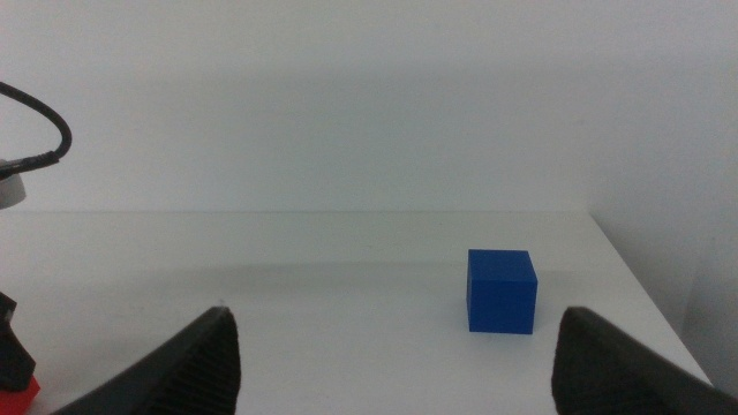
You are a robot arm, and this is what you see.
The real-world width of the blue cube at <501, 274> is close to 0.052 m.
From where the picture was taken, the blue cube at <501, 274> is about 0.415 m away.
